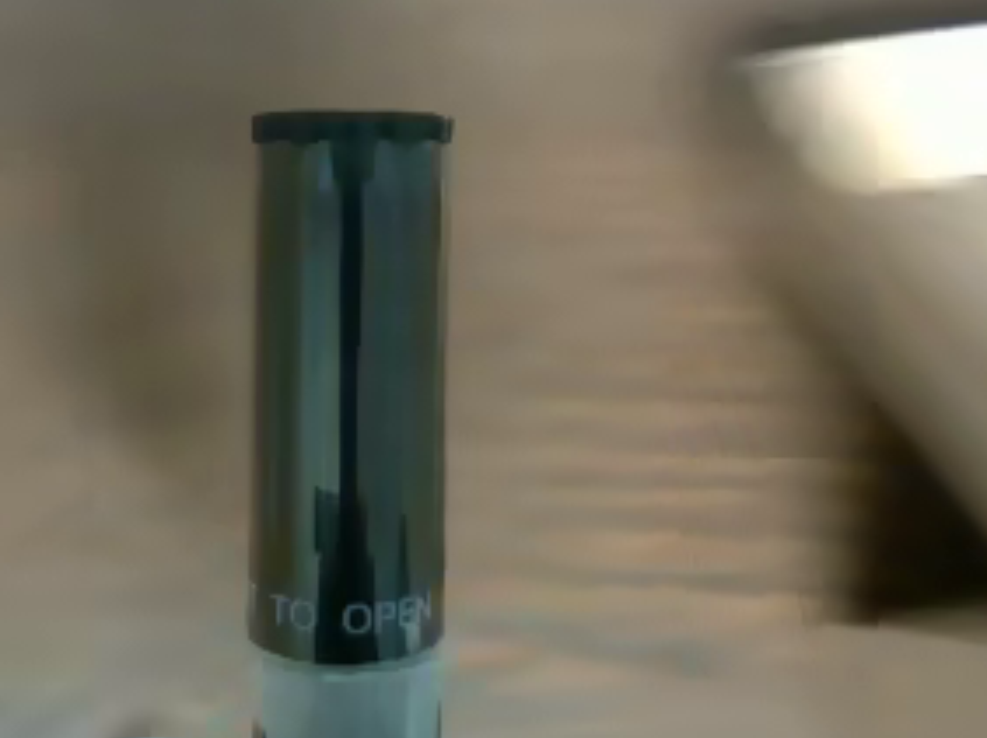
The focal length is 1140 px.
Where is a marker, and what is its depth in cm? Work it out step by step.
Position in the image: (344, 543)
Edge pixels: (253, 578), (439, 579)
Apparent span = √((439 − 253)² + (579 − 578)²) = 186 px
Real span ≈ 1.3 cm
Distance = focal length × real span ÷ apparent span = 1140 × 1.3 ÷ 186 = 8.0 cm
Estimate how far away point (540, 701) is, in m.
0.28
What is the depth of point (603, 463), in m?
0.28
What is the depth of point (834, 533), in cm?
28.8
